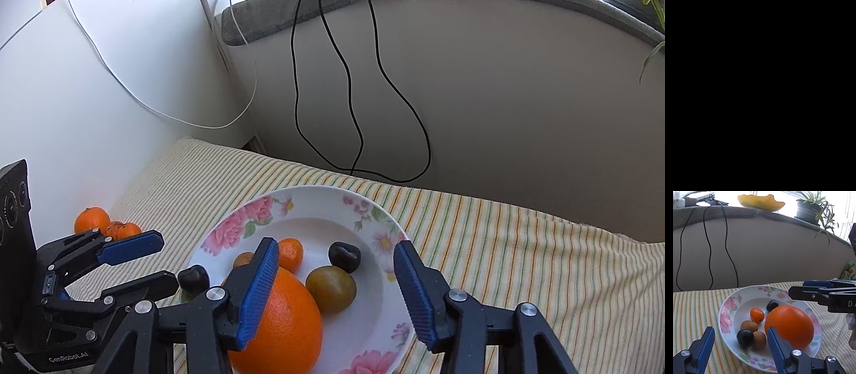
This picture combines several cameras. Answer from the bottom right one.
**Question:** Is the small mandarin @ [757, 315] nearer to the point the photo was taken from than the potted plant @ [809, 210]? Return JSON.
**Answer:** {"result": true}

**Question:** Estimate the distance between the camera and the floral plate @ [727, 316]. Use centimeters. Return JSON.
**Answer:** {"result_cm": 17.9}

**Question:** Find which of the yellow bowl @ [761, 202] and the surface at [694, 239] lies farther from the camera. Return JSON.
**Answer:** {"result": "yellow bowl @ [761, 202]"}

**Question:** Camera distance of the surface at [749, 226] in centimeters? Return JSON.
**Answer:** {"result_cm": 37.7}

